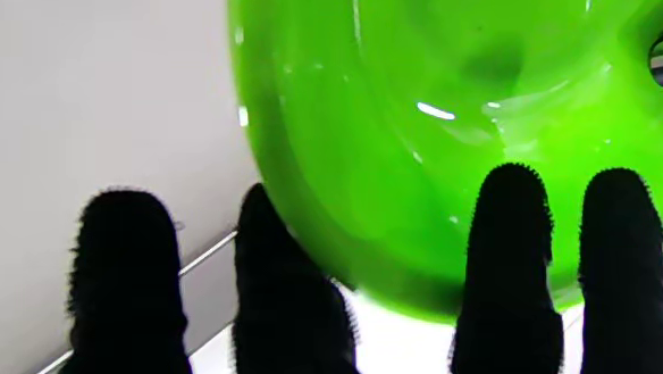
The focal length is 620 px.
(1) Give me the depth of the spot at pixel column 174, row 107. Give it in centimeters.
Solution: Approximately 44.3 cm.
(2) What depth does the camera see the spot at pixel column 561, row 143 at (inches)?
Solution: Approximately 6.7 in.
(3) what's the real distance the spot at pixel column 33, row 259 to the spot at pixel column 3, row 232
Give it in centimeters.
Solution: Approximately 2.4 cm.
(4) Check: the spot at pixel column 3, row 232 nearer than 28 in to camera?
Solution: Yes.
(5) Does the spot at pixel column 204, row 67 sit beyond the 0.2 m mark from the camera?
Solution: Yes.
